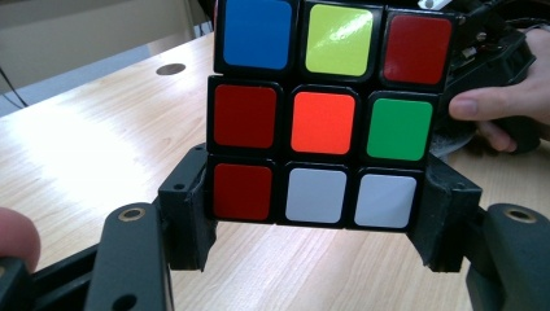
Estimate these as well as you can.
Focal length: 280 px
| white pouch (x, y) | Can't see any white pouch |
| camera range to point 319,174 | 0.080 meters |
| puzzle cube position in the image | 324,117 |
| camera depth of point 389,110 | 0.076 meters |
